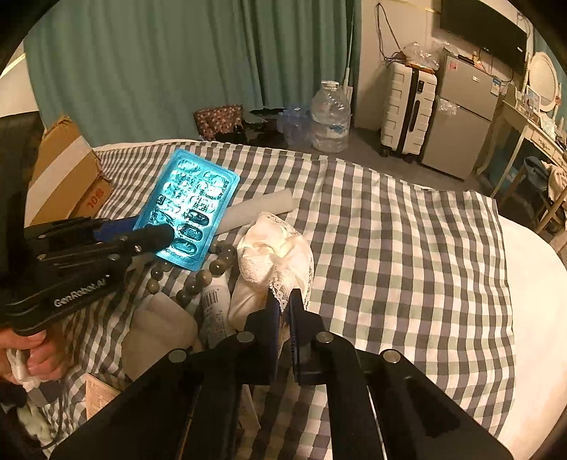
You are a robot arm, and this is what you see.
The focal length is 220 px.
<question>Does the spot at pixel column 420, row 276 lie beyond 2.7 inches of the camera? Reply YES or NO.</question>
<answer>YES</answer>
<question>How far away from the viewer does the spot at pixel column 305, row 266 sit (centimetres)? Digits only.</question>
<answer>14.3</answer>
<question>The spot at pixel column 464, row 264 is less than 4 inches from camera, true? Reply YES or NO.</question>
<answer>NO</answer>
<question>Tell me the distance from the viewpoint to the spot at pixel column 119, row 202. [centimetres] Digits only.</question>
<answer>22.3</answer>
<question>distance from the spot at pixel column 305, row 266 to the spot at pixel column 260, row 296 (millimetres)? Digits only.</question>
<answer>37</answer>
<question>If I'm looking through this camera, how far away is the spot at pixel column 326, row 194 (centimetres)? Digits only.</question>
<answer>19.3</answer>
